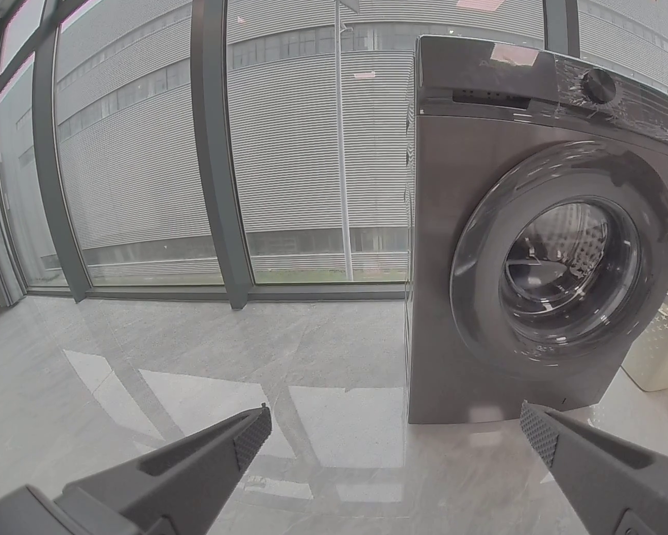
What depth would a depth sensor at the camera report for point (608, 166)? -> 28.4 centimetres
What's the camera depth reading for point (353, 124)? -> 103.3 centimetres
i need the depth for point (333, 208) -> 119.8 centimetres
